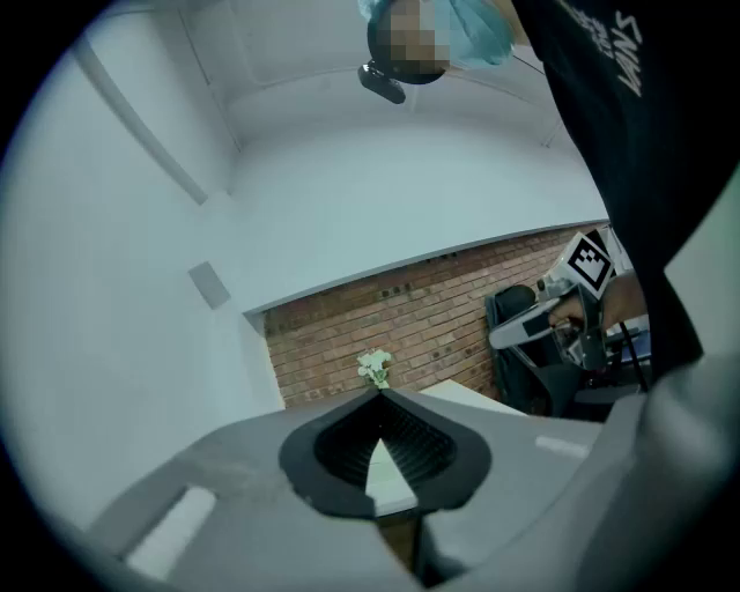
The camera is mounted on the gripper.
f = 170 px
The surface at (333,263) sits 0.827m from the camera.
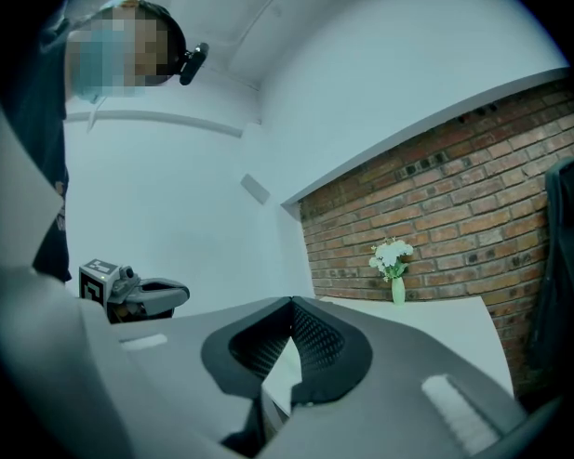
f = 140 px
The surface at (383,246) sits 0.514m from the camera.
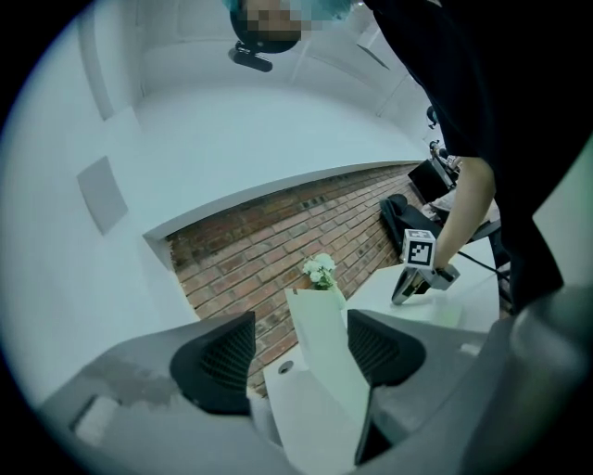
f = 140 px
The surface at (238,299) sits 0.519m from the camera.
